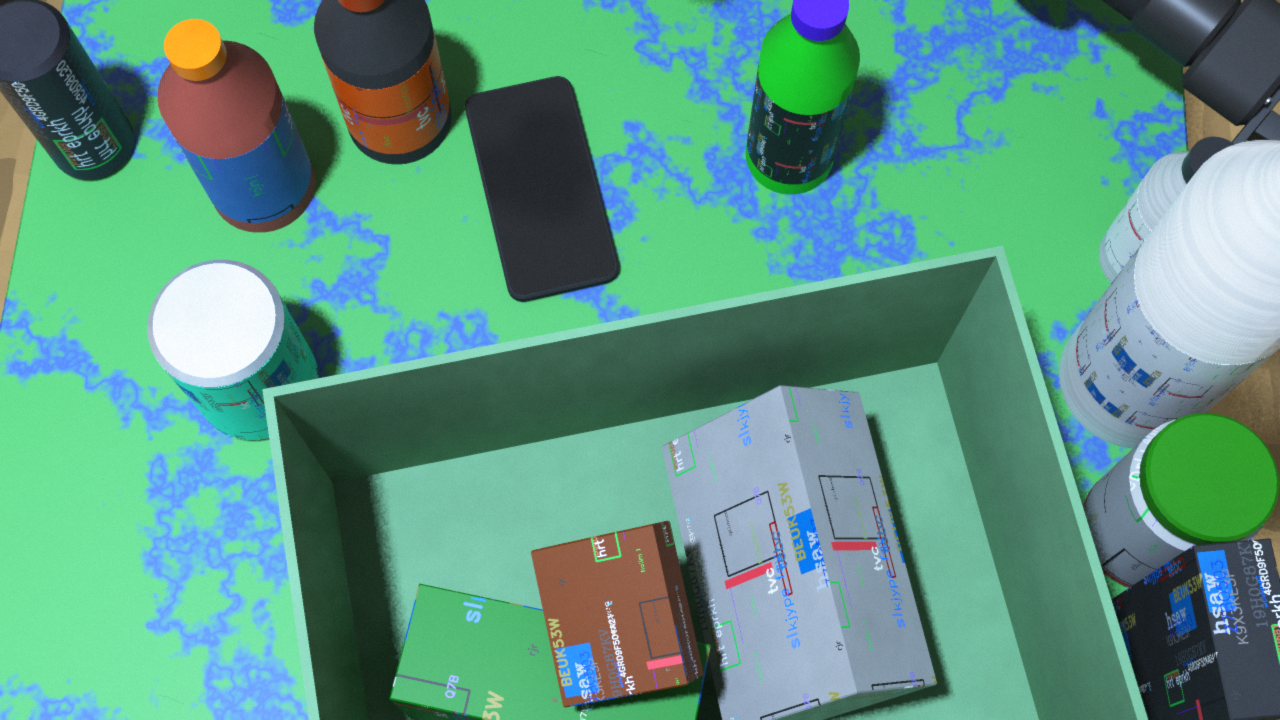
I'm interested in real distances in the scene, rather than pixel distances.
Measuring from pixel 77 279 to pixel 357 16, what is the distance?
0.259m

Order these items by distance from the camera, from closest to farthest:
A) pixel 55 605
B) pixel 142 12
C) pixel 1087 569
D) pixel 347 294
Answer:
1. pixel 1087 569
2. pixel 55 605
3. pixel 347 294
4. pixel 142 12

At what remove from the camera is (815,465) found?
84.6cm

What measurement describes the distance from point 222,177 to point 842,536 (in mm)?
410

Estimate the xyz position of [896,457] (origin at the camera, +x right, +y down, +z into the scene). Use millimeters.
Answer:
(153, 58, 959)

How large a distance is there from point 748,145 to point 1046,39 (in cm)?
21.9

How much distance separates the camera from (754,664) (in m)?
0.852

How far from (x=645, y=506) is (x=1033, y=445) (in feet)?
0.784

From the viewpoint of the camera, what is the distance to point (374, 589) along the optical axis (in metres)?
0.932

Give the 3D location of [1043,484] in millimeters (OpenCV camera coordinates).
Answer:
(205, 63, 817)

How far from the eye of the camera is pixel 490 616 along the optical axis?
838 millimetres

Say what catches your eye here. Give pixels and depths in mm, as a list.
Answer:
- box (504, 667): 830 mm

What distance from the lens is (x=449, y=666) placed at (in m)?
0.830

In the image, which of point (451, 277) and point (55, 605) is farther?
point (451, 277)

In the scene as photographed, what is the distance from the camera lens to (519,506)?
37.33 inches

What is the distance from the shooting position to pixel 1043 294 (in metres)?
0.997

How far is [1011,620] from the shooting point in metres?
0.926
